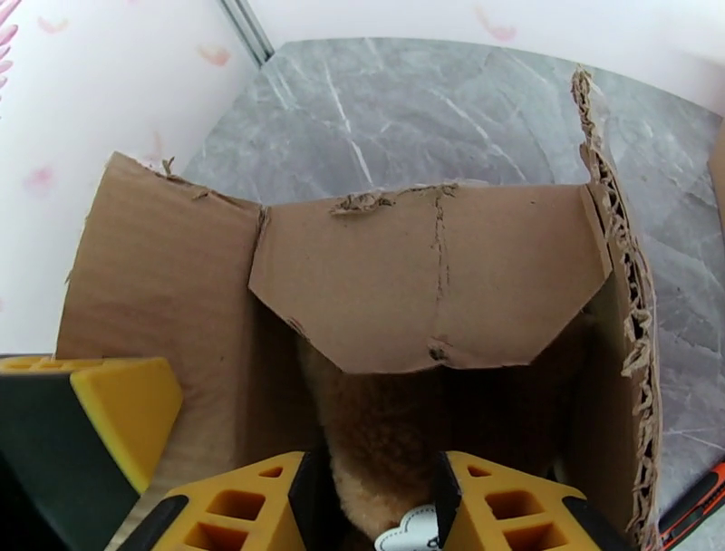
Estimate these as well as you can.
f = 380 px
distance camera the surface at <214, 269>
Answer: Its depth is about 4.9 inches.
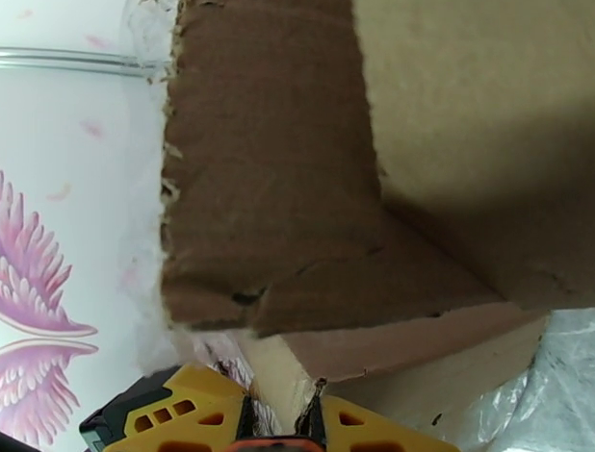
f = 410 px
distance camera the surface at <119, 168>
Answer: Its depth is about 27.3 inches.
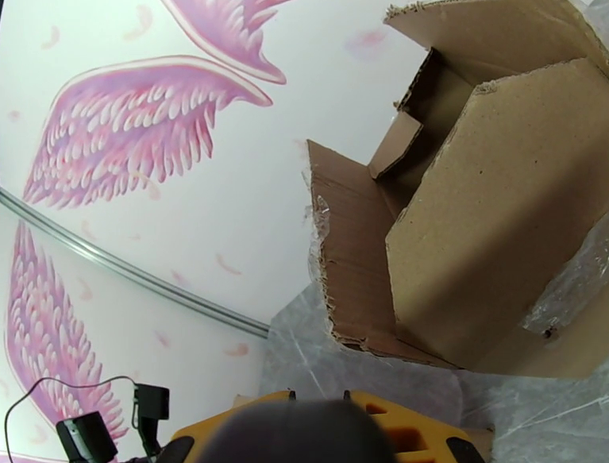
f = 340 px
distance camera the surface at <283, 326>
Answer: Its depth is about 30.8 inches.
